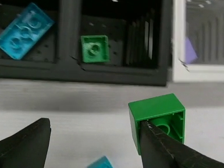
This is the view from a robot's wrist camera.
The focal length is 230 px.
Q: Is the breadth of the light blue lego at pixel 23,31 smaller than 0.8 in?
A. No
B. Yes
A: A. No
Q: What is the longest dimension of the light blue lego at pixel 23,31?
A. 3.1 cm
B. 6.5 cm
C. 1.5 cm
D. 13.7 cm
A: B. 6.5 cm
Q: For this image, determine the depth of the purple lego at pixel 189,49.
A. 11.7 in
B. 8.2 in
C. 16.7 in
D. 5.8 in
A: A. 11.7 in
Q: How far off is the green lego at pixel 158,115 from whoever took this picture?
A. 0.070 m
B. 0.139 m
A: B. 0.139 m
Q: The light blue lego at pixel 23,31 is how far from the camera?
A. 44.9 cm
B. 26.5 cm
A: B. 26.5 cm
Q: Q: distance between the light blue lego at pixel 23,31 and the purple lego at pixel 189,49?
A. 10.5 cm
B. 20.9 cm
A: B. 20.9 cm
